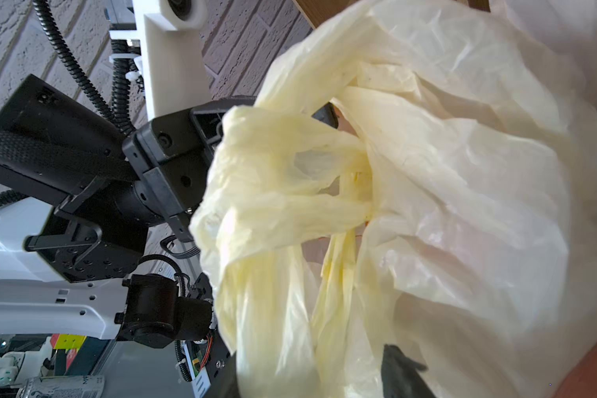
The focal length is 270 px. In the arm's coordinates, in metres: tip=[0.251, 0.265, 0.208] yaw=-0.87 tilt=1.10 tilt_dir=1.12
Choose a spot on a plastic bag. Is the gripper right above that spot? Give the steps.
Plastic bag: at (521, 236)
Spot straight below the gripper: (312, 361)
Offset right in the image ≈ 0.071 m
Offset up in the image ≈ 0.033 m
Image right, in the arm's axes = (cos(yaw), sin(yaw)) = (cos(-0.87), sin(-0.87)) = (0.645, -0.764)
Image up, in the arm's axes = (-sin(yaw), cos(yaw)) = (0.764, 0.645)
Move = offset right × image right + offset up × image up = 0.071 × (0.645, -0.764) + 0.033 × (0.764, 0.645) = (0.071, -0.033) m
Goal = tip + move = (0.251, 0.265) + (0.071, -0.033) = (0.322, 0.232) m
Length of the move = √(0.071² + (-0.033)²) = 0.078 m
Lined up (within 0.02 m)? 0.078 ≥ 0.02, so no
